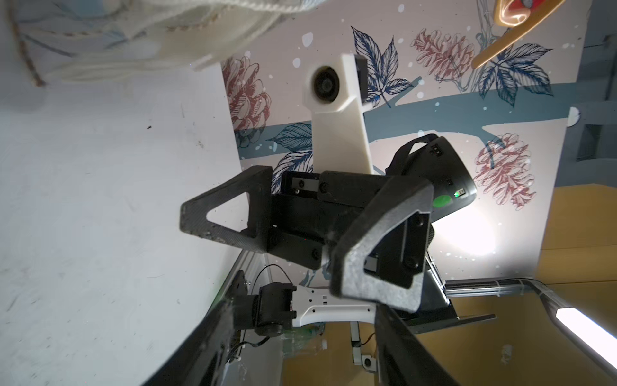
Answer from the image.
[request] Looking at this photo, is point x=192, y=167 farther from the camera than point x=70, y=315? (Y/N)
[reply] Y
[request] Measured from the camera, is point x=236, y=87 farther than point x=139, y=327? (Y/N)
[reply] Y
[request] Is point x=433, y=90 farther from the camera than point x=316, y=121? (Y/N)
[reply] Y
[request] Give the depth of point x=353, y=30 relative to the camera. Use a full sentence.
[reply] Seen from the camera, point x=353, y=30 lies at a depth of 58.3 cm.
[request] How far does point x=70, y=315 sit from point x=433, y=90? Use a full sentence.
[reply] In the real scene, point x=433, y=90 and point x=70, y=315 are separated by 79.9 cm, point to point.
